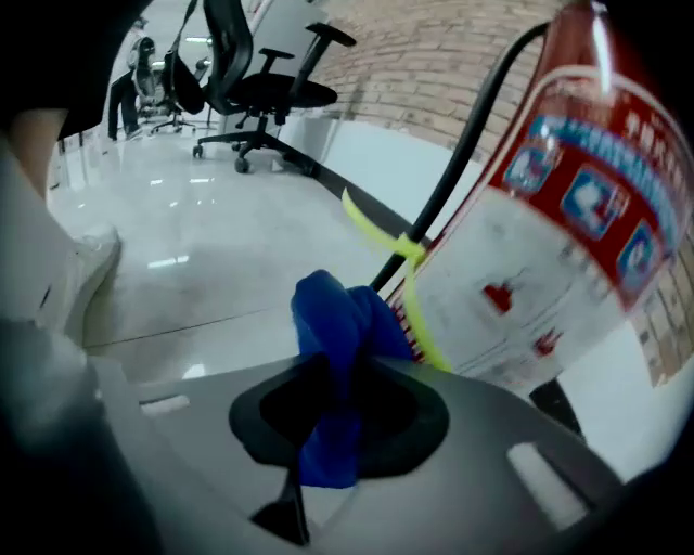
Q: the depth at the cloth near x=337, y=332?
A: 9.7 centimetres.
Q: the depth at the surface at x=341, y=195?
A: 67.4 centimetres.
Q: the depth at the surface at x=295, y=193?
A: 55.8 centimetres.
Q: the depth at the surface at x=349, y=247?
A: 41.1 centimetres.
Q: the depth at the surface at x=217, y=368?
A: 13.2 centimetres.
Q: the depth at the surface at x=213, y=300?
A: 18.1 centimetres.
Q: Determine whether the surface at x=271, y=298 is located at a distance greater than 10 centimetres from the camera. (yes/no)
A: Yes.
